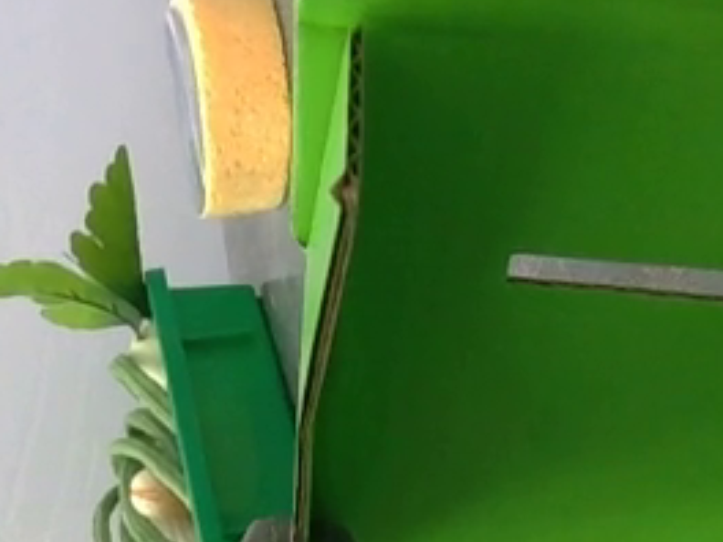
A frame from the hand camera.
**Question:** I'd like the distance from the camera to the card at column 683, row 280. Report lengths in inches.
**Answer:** 5.5

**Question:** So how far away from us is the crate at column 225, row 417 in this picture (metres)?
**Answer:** 0.533

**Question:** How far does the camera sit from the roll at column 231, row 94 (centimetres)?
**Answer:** 46.2

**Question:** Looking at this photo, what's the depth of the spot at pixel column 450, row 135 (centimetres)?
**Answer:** 12.7

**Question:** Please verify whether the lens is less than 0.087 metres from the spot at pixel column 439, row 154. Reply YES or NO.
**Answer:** NO

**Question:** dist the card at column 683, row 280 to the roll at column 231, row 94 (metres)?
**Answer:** 0.344

